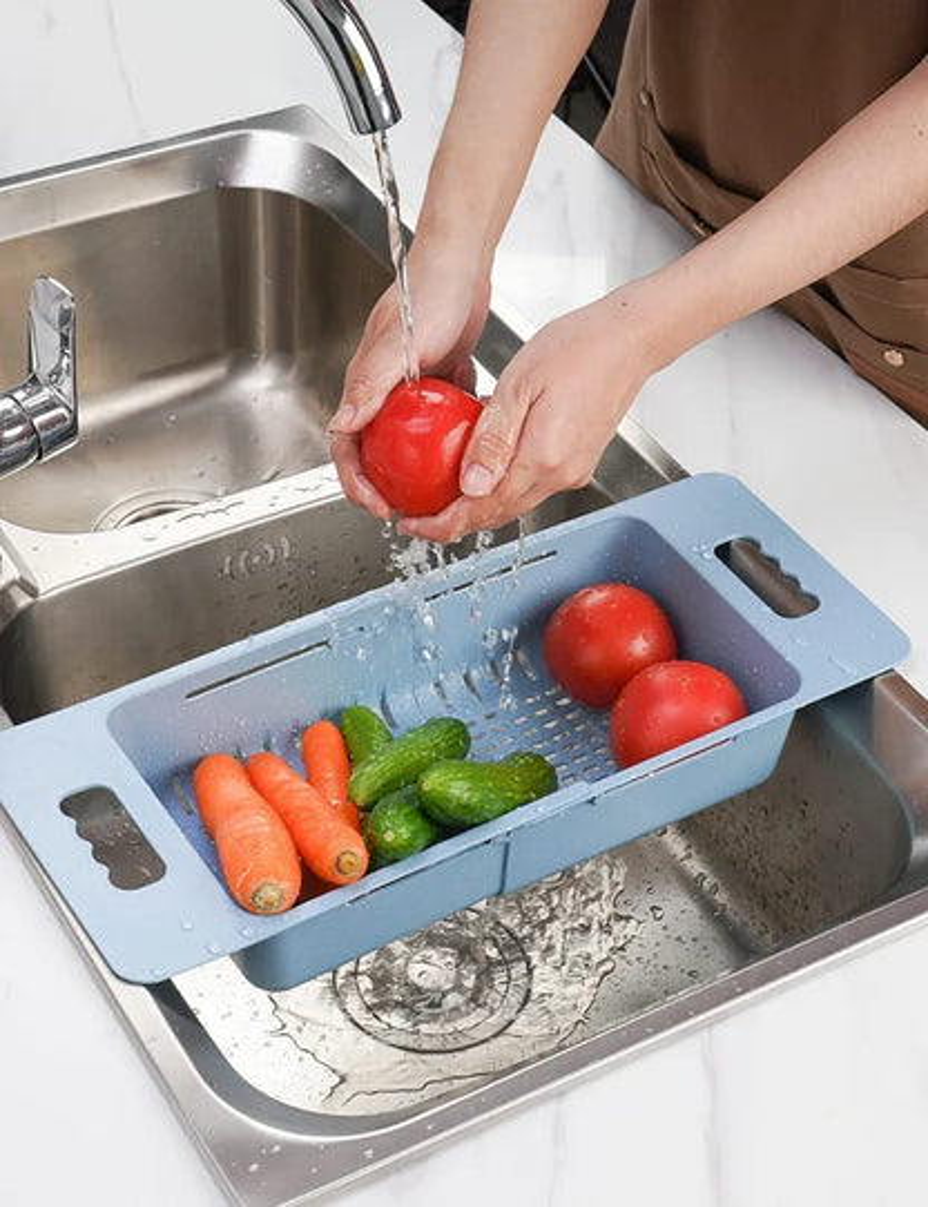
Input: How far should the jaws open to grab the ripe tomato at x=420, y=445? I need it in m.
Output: 0.08 meters
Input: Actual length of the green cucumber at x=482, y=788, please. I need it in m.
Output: 0.07 meters
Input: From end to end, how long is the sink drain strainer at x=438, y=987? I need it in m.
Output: 0.11 meters
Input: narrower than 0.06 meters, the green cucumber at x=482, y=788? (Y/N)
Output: Y
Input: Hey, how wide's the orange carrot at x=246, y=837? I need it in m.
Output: 0.04 meters
